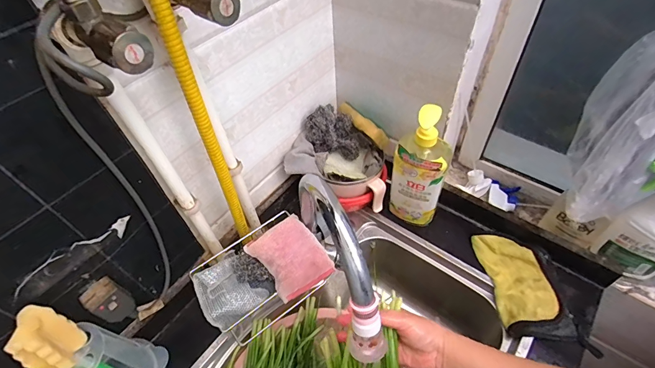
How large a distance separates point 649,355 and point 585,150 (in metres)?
0.488

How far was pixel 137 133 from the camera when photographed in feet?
1.324

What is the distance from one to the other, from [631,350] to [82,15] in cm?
103.0

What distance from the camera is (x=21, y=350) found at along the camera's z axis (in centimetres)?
36.5

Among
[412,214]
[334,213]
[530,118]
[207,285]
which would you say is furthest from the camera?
[530,118]

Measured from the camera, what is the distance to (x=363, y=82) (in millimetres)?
688

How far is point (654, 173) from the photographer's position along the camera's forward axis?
0.498 metres

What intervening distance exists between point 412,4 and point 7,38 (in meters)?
0.480

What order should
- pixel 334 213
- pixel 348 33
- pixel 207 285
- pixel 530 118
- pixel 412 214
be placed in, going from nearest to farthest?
pixel 334 213
pixel 207 285
pixel 348 33
pixel 412 214
pixel 530 118

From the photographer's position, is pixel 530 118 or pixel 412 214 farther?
pixel 530 118

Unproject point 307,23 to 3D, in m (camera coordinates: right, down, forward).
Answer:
(-0.034, -0.270, 0.587)

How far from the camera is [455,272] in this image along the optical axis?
25.81 inches

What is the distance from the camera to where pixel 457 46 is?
523 millimetres

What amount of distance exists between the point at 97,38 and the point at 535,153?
0.883m

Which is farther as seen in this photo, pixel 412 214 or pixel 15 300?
pixel 412 214

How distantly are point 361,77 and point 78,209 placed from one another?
51.2cm

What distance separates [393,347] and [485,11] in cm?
52.4

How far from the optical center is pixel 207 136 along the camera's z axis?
432mm

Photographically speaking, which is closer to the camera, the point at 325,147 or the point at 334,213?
the point at 334,213

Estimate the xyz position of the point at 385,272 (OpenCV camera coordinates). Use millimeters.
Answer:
(134, 204, 800)

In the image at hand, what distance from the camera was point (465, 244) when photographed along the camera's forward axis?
2.246 feet

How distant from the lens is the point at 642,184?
515mm

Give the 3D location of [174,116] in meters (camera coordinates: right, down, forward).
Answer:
(-0.205, -0.090, 0.465)
